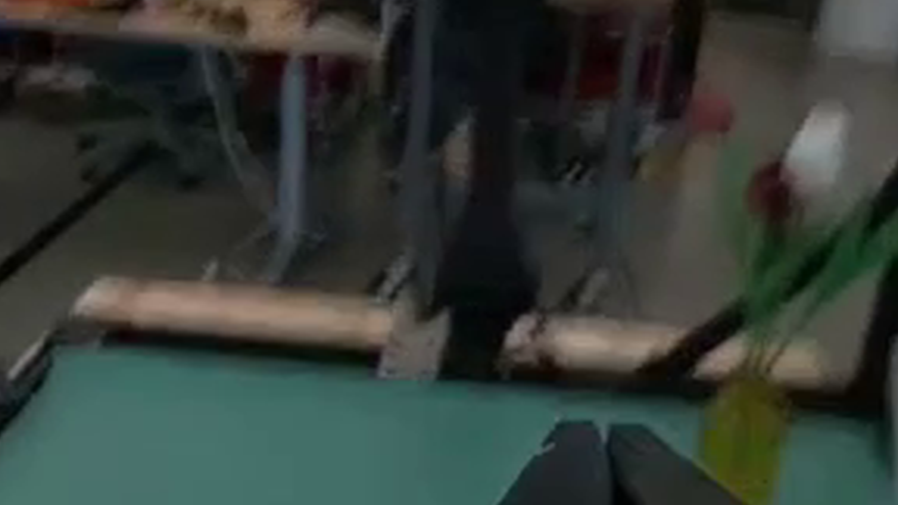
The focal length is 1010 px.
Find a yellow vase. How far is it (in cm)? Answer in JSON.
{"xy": [743, 437], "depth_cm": 75.5}
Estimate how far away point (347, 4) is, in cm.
323.0
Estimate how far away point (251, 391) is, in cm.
88.2
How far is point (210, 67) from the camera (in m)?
3.473
